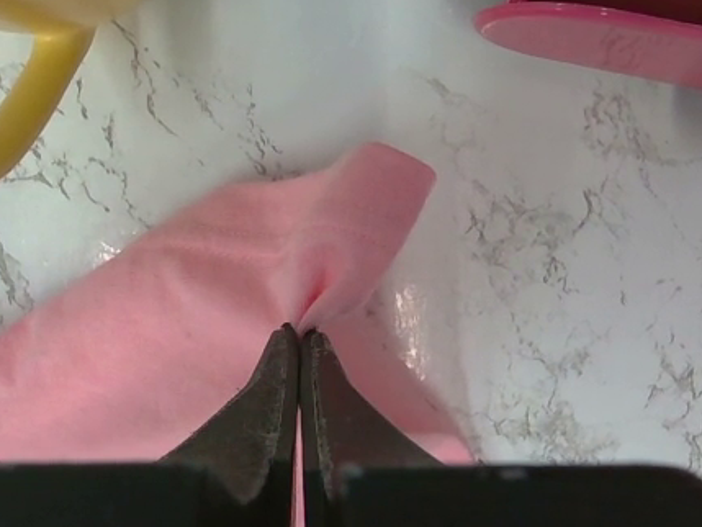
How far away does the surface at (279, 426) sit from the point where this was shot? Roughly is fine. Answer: Roughly 91 mm from the viewpoint.
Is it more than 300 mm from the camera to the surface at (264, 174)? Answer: no
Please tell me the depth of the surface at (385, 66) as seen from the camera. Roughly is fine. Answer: Looks like 198 mm.
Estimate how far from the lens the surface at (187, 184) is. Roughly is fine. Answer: Roughly 202 mm from the viewpoint.
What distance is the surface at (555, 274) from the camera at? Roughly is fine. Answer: Around 210 mm.
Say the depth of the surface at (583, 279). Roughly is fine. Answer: Roughly 210 mm from the viewpoint.
